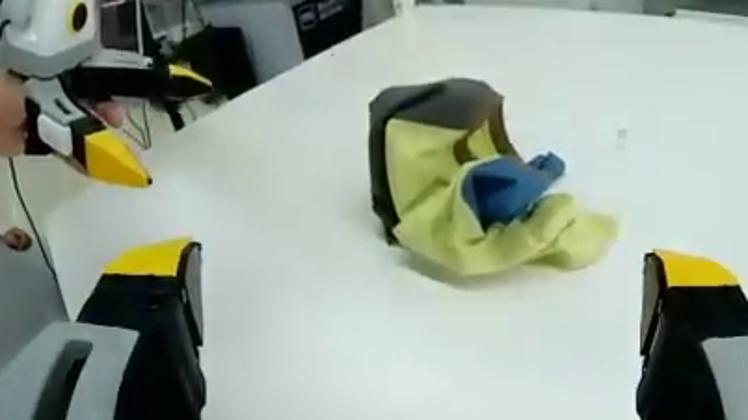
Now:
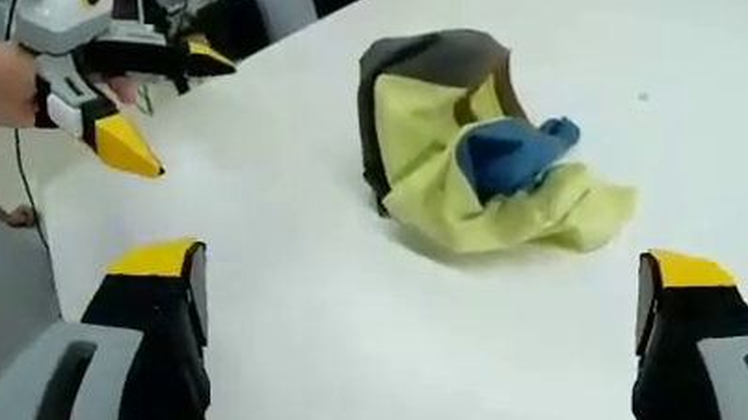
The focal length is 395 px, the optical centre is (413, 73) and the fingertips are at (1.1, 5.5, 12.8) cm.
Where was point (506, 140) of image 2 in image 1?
[504, 177]
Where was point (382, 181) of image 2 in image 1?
[391, 212]
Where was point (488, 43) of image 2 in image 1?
[486, 92]
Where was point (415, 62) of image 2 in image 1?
[422, 108]
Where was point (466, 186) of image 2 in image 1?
[470, 216]
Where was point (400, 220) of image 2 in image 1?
[410, 247]
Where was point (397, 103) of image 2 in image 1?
[406, 145]
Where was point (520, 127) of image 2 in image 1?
[513, 164]
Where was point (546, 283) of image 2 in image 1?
[540, 300]
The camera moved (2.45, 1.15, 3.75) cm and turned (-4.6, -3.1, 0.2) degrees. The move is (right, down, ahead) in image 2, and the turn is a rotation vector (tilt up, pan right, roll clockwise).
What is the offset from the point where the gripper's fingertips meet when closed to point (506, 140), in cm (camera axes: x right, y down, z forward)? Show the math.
Match in image 1: (504, 177)
Lens distortion: too large to triangulate
Depth by eye ~ 25.5 cm
Right of the camera ~ 6.2 cm
Down from the camera ~ 4.5 cm
From the fingertips = (right, down, depth) - fingertips = (6.2, 4.5, 25.5) - (1.1, 5.5, 12.8) = (5.1, -1.0, 12.7) cm
Between the fingers? no
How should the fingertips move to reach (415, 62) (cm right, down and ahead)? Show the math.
Match in image 1: (422, 108)
Lens distortion: small
With the camera's turn undone = (422, 108) rotated by (4.6, 3.1, -0.2) degrees = (443, 76)
Parallax in x = 443 - 415 = 28 px
Pixels from centre = 443 - 413 = 30 px
Depth = (focal length * move right - pixels from centre * move ahead) / parallax = (395 * 2.45 - 30 * 3.75) / 28 = (967.75 - 112.5) / 28 = 855.25 / 28 = 30.5 cm
Right of the camera = (x - centre x) * depth / focal length = (415 - 413) * 30.5 / 395 = 0.2 cm
Down from the camera = (y - centre y) * depth / focal length = (62 - 73) * 30.5 / 395 = -0.8 cm
From the fingertips = (right, down, depth) - fingertips = (0.2, -0.8, 30.5) - (1.1, 5.5, 12.8) = (-0.9, -6.3, 17.7) cm
Between the fingers? no
